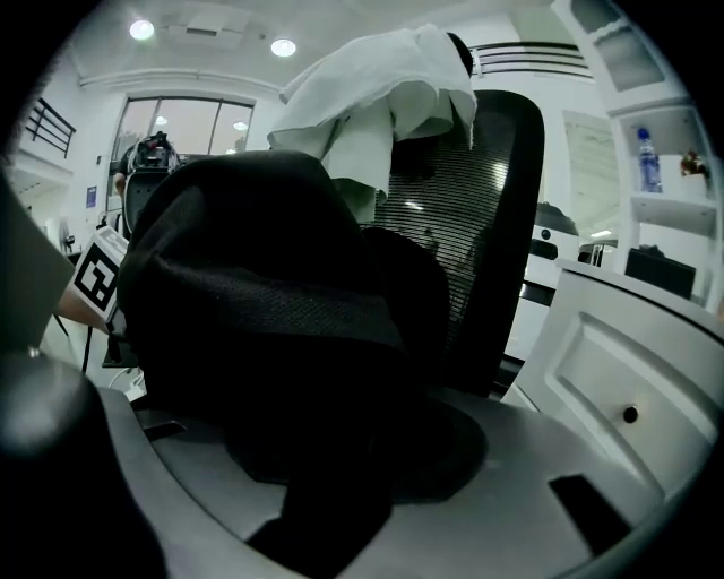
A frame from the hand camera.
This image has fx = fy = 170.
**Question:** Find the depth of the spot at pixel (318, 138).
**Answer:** About 137 mm

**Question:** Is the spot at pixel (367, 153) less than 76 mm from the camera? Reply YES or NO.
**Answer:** NO

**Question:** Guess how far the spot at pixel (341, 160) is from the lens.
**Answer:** About 131 mm

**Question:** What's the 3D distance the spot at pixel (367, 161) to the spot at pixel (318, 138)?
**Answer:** About 65 mm

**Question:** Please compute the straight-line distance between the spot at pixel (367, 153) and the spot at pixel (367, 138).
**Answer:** About 16 mm

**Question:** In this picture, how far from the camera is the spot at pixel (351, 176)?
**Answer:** About 130 mm

